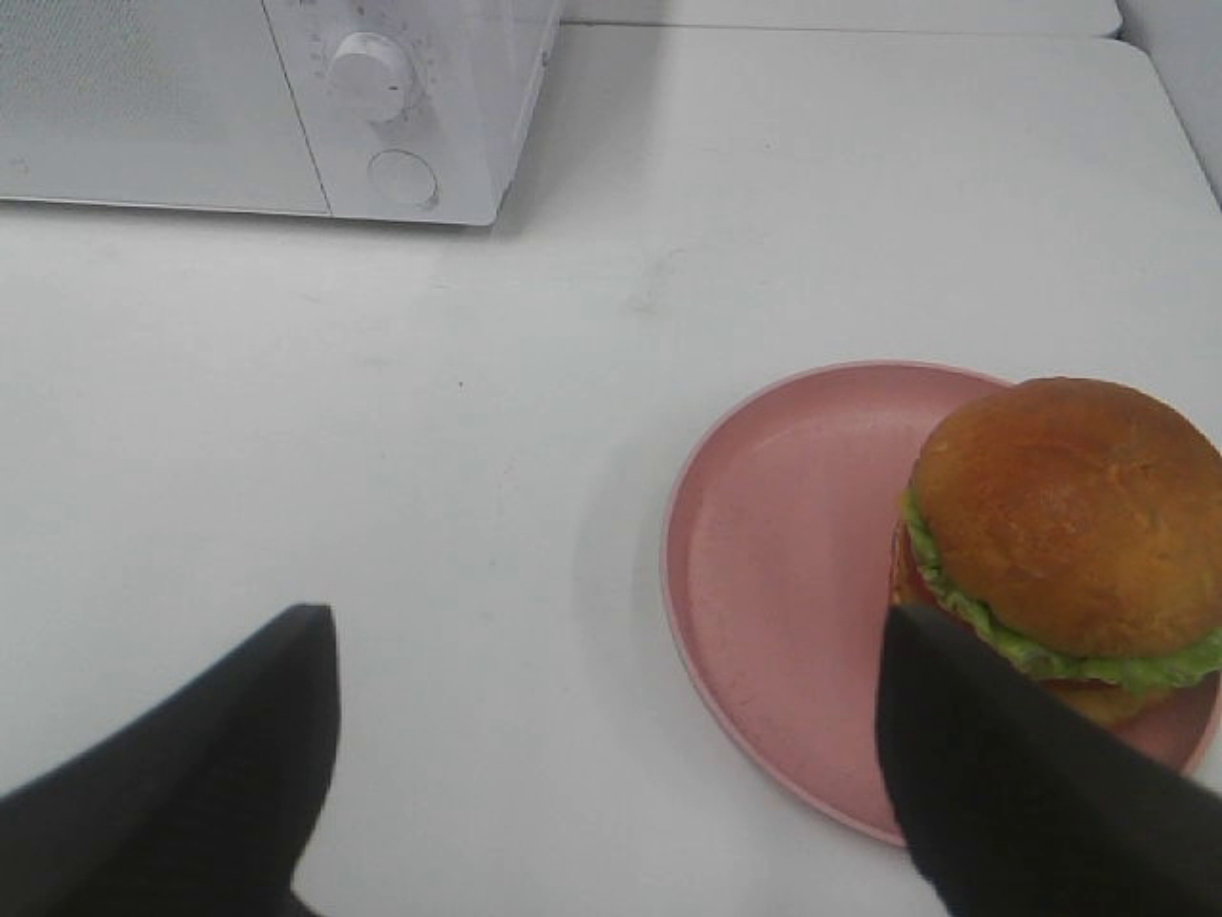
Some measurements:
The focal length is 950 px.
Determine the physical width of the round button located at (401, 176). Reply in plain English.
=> The round button located at (401, 176) measures 3.5 cm across.
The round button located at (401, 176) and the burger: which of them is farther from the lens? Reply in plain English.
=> Between the round button located at (401, 176) and the burger, the one lying at greater depth is the round button.
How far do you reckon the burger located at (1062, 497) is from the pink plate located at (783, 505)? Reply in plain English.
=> The pink plate located at (783, 505) lies at a distance from the burger located at (1062, 497) of about 13.2 cm.
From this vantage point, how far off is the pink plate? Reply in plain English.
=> The pink plate has a depth from the camera of 40.2 cm.
